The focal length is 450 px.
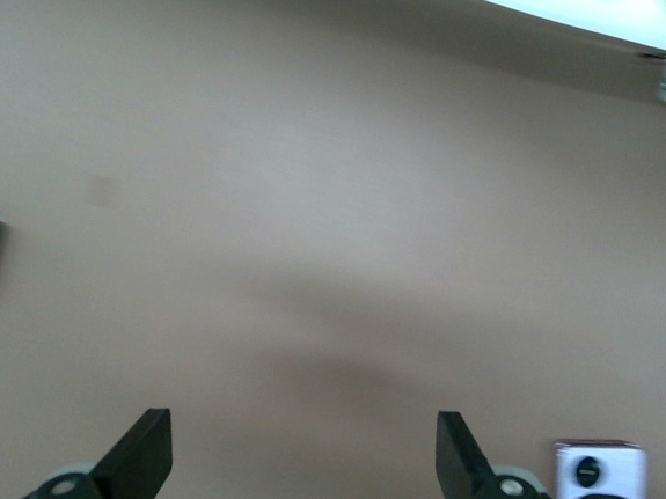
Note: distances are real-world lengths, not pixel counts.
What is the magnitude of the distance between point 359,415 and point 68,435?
29.7cm

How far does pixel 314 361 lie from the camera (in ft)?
1.44

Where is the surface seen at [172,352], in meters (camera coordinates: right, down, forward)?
(-0.160, 0.103, 0.445)

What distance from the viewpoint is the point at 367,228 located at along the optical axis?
1.412ft

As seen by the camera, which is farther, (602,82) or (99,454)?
(99,454)

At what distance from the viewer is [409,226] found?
42.8 centimetres

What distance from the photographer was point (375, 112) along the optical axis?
1.397 ft

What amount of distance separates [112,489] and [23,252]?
0.43 metres

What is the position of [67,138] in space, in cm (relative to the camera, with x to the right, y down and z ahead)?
(-26.3, -11.0, 44.2)

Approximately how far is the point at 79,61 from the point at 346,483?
49.3 cm

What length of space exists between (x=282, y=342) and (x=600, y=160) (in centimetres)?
34.7

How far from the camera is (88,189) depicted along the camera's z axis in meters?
0.44

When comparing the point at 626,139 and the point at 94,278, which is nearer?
the point at 626,139

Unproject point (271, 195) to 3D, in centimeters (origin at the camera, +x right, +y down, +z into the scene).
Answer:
(-5.9, -5.3, 43.4)

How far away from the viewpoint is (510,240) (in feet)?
1.39

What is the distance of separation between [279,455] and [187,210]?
0.26m

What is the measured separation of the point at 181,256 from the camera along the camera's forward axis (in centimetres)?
44.1

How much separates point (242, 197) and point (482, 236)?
23.3 cm

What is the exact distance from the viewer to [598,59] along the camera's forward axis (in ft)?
1.35

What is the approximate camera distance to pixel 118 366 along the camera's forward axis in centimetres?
44.8

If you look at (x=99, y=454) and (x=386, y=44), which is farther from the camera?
(x=99, y=454)
